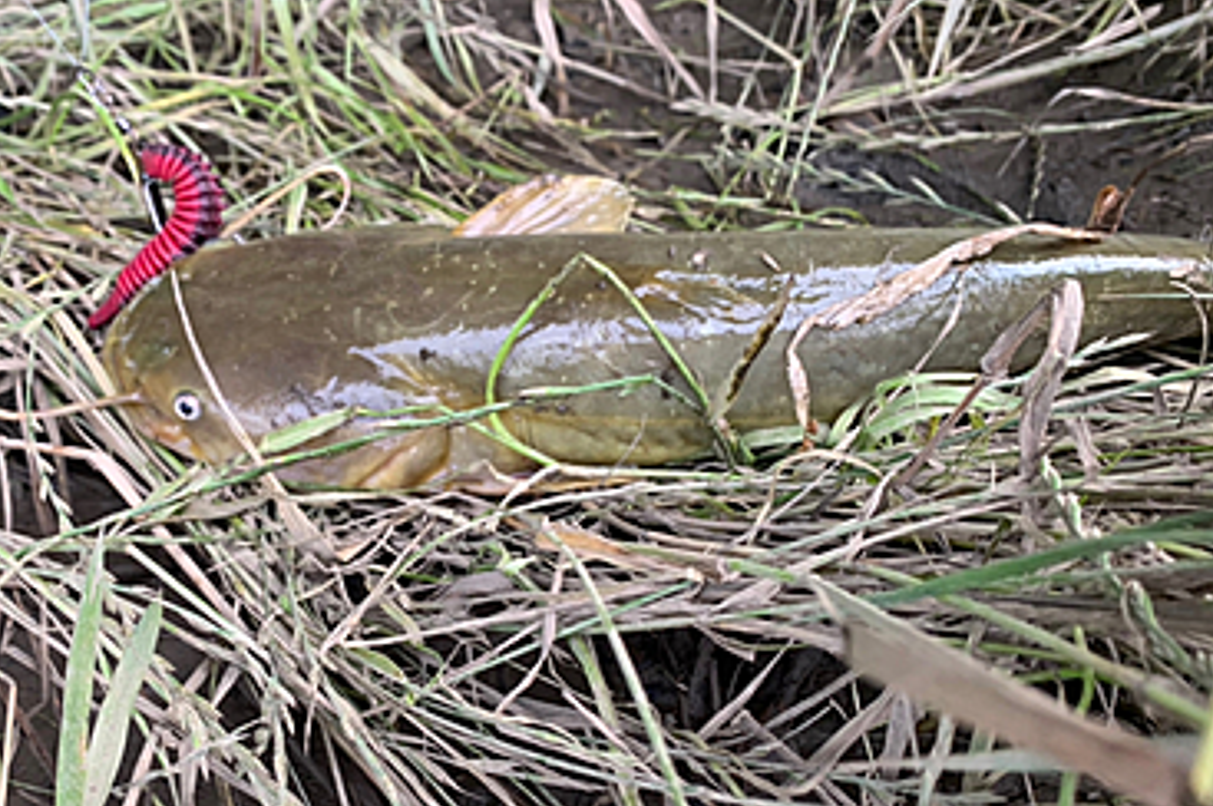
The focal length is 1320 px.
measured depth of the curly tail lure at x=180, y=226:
37.1 centimetres
